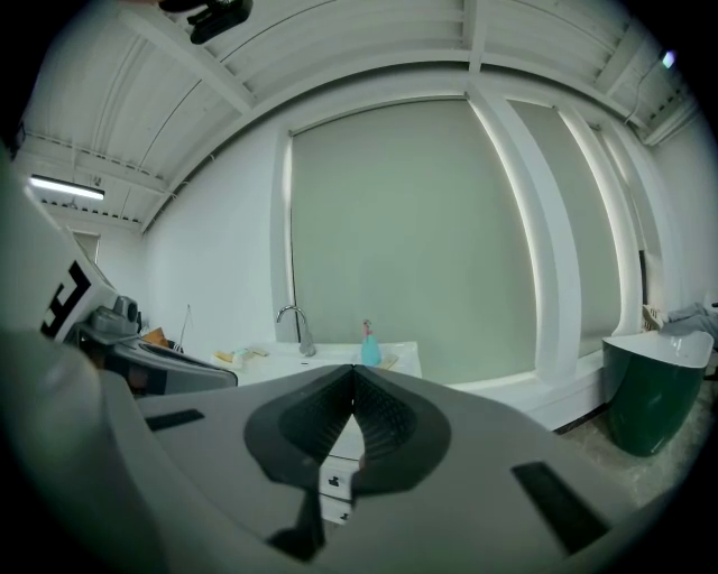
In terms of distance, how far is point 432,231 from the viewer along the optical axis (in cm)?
88.4

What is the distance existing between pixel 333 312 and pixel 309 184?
3.004 ft

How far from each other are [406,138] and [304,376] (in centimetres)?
137.3

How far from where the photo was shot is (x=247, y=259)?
986 mm

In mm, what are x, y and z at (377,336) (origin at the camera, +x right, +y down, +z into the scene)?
(106, 306, 958)

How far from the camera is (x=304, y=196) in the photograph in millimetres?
1096

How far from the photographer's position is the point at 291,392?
6.4 centimetres

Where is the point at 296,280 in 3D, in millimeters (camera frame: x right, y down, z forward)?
(-420, -25, 1098)

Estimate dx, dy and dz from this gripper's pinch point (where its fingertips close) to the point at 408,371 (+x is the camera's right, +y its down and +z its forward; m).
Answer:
(0.177, 0.247, 0.426)

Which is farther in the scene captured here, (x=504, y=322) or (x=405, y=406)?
(x=504, y=322)

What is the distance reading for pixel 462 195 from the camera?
83.6 centimetres

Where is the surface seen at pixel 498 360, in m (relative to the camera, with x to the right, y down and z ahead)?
(0.810, 0.442, 0.773)

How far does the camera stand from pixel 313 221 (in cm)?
107.1

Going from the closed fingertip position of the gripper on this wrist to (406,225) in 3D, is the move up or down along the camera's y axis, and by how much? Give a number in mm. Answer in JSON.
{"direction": "up", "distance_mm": 389}

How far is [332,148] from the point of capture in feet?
3.44

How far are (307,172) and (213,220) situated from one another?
2.964ft

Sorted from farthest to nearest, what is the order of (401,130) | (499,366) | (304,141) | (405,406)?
(304,141), (401,130), (499,366), (405,406)

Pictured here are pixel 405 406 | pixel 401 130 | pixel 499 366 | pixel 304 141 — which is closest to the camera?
pixel 405 406

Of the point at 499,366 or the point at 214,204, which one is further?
the point at 214,204

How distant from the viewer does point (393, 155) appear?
93.7 cm

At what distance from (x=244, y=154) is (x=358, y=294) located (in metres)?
1.55

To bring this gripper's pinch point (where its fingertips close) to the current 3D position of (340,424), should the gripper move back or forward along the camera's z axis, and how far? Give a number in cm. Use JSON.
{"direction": "back", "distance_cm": 2.3}

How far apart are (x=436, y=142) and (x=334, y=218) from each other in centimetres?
85.4

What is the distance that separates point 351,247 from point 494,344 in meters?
1.01

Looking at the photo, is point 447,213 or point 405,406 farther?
point 447,213

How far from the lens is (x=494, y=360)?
2.563ft

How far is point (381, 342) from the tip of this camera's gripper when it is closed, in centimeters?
90.2
